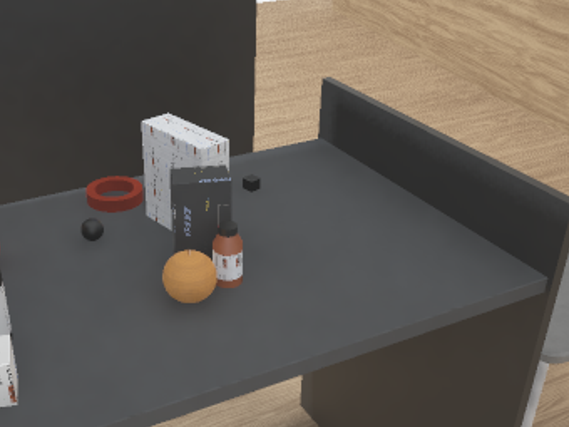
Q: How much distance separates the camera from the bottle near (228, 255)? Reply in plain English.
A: From the lens, the bottle near (228, 255) is about 3.9 ft away.
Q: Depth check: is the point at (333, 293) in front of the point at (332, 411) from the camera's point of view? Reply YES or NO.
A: YES
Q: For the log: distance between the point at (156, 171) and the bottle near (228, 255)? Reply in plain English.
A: The actual distance between the point at (156, 171) and the bottle near (228, 255) is close to 0.8 ft.
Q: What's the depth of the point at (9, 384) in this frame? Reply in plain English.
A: From where the picture was taken, the point at (9, 384) is about 3.1 ft away.
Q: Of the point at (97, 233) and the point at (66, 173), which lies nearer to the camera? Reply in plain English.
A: Between the point at (97, 233) and the point at (66, 173), the lens is nearest to the point at (97, 233).
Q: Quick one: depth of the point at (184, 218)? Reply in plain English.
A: The distance from the camera to the point at (184, 218) is 3.9 ft.
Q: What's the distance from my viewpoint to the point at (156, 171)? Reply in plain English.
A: Looking through the camera, the point at (156, 171) is about 4.4 ft away.
